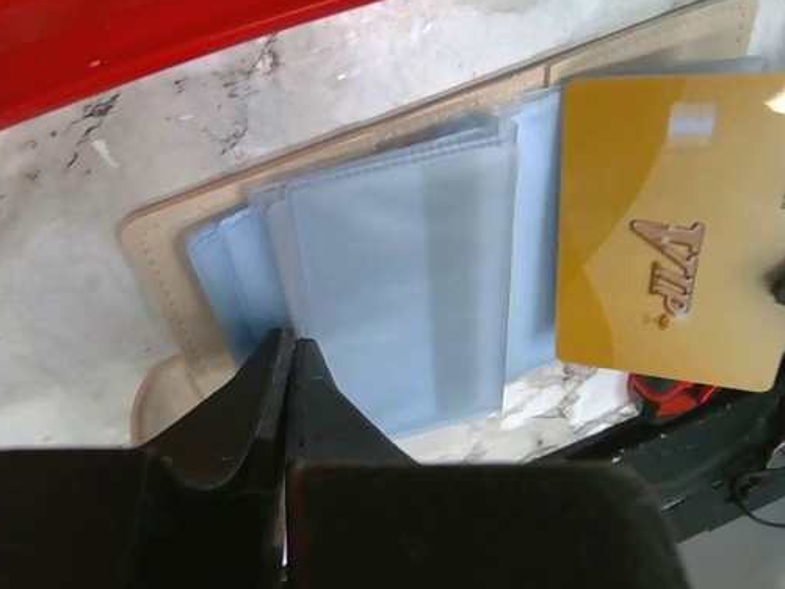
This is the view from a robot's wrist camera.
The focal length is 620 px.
A puck slides from the gold card at pixel x=688, y=201 horizontally toward the right border of the image. Will it go over the image's central vertical line?
no
Sliding a ruler held flat across the picture from its top edge downward, which of the gold card at pixel x=688, y=201 or the tan wallet at pixel x=712, y=28 does the ruler reach first?
the tan wallet
